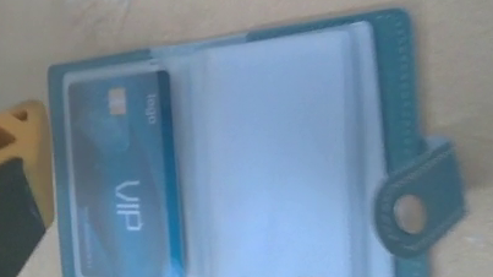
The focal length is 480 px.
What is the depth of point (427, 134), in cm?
15.6
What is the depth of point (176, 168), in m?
0.192
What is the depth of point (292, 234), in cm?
17.0
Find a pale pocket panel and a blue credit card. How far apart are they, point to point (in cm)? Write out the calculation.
Pale pocket panel: at (275, 158), depth ~ 17.3 cm
Blue credit card: at (122, 177), depth ~ 20.3 cm
Gap in the image plane ~ 6.3 cm
Depth gap = 20.3 - 17.3 = 3.0 cm
Distance = sqrt(gap in the image plane**2 + depth gap**2) = sqrt(6.3**2 + 3.0**2) = 7.0 cm
